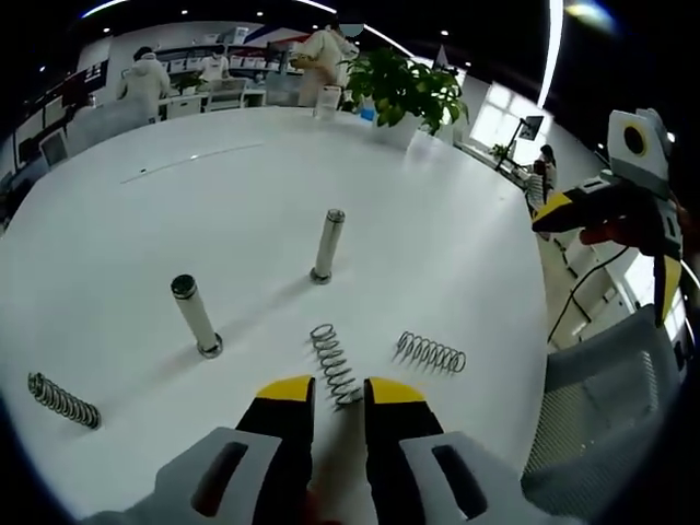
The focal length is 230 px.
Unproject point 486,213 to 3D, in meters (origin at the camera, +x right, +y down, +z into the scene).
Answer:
(0.312, -0.132, 0.429)

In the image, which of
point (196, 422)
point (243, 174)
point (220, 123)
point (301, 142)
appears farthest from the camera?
point (220, 123)

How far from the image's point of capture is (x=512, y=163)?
191.8 centimetres

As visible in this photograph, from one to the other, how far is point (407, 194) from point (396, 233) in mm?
139

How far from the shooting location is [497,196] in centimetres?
61.9

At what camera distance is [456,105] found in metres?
0.488

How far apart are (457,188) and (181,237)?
0.561 m

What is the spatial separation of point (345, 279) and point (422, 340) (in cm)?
7.8

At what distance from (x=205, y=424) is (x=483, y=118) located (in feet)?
19.443

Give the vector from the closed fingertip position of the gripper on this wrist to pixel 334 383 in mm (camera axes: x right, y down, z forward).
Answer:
(-10, 6, 9)

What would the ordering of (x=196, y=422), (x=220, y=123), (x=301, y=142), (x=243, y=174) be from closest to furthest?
(x=196, y=422) → (x=243, y=174) → (x=301, y=142) → (x=220, y=123)

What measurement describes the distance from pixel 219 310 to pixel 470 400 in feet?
0.618

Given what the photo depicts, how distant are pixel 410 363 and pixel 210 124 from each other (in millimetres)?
751

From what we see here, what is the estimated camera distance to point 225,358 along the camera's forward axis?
11.7 cm

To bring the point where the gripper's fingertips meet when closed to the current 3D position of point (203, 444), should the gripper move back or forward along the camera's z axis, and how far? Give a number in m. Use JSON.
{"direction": "back", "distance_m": 0.070}

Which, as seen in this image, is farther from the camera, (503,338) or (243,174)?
(243,174)

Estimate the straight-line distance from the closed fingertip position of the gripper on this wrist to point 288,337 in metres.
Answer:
0.049

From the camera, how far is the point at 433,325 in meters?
0.174

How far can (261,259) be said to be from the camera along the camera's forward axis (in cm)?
17.9

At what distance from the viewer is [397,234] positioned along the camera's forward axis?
25.5 centimetres

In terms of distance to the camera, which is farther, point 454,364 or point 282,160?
point 282,160

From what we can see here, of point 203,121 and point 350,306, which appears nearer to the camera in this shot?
point 350,306

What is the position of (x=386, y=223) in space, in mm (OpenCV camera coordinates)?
(50, -59, 267)

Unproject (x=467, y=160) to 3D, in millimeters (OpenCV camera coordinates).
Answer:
(719, -661, 1094)

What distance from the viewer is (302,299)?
0.162 m

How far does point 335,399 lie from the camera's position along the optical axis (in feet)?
0.386

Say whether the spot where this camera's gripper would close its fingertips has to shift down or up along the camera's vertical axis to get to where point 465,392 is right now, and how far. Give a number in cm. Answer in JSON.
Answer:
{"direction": "down", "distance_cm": 2.8}
